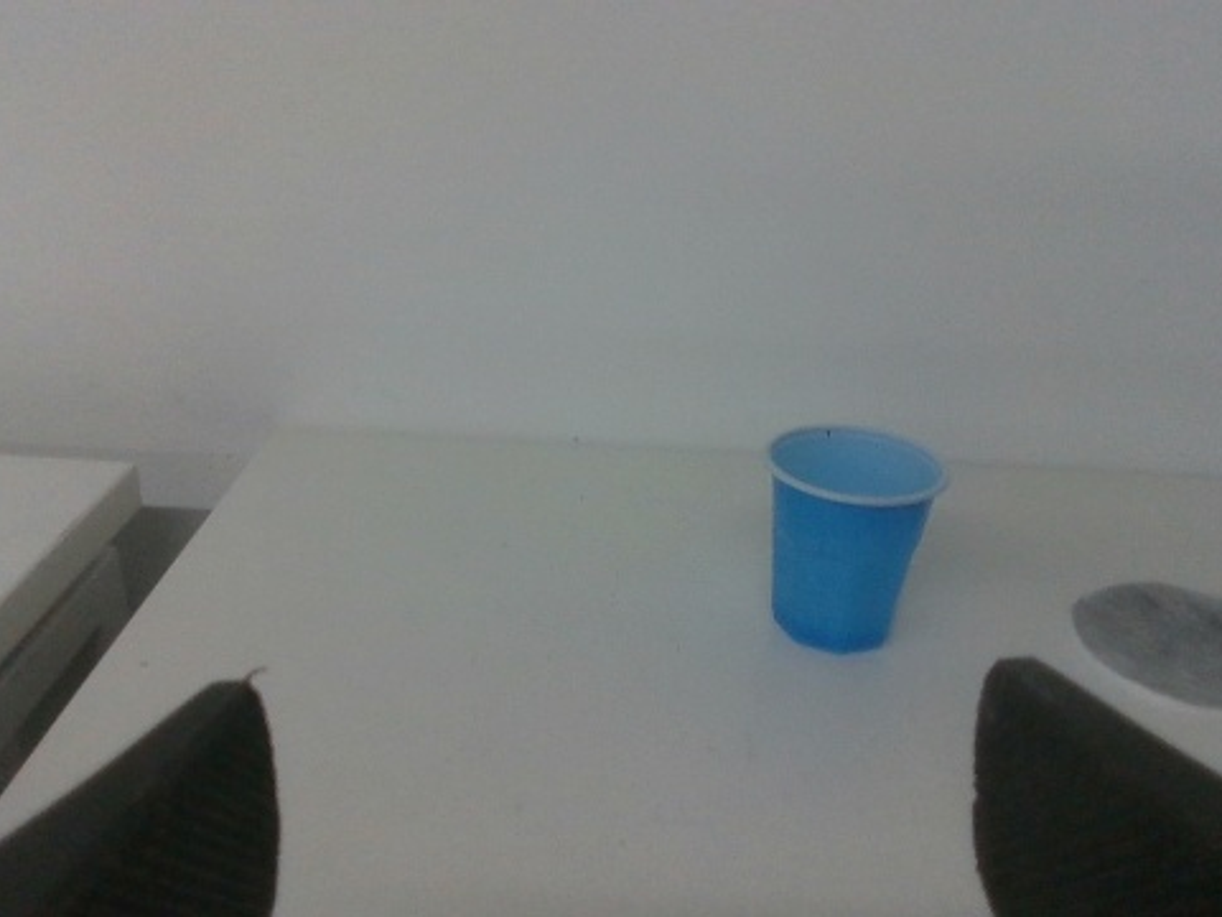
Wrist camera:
| estimated width of the cup seen at column 851, row 533 | 2 inches. |
| the cup seen at column 851, row 533 estimated length | 4 inches. |
| the mat seen at column 1192, row 645 z distance from camera | 19 inches. |
| range to the cup seen at column 851, row 533 | 17 inches. |
| direct distance the mat seen at column 1192, row 645–the cup seen at column 851, row 533 | 6 inches. |
